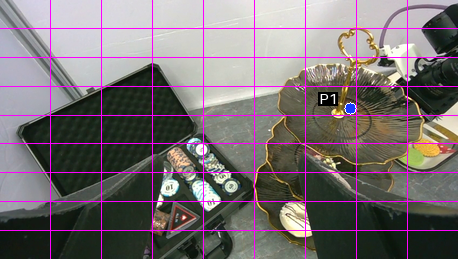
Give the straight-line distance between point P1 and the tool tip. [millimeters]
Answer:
239 mm away.
